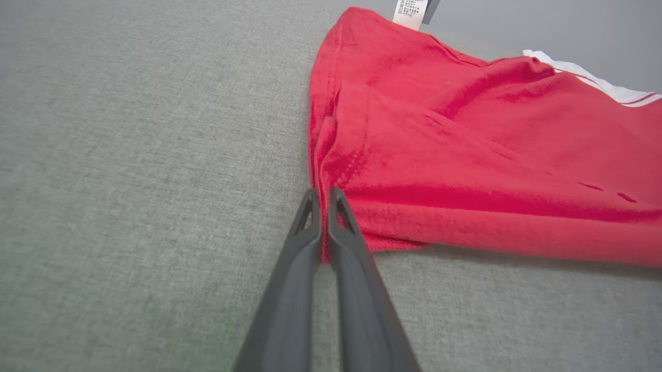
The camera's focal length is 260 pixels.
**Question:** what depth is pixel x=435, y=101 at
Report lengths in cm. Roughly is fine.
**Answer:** 18 centimetres

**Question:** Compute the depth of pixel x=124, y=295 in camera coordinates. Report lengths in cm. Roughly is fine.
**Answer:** 9 centimetres

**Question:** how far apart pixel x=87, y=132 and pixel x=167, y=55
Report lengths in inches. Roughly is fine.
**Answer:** 3 inches

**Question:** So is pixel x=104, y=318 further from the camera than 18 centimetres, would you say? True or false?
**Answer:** false

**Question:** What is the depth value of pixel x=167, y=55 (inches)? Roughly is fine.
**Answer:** 7 inches

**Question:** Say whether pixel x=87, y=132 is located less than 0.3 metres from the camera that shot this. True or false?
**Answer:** true

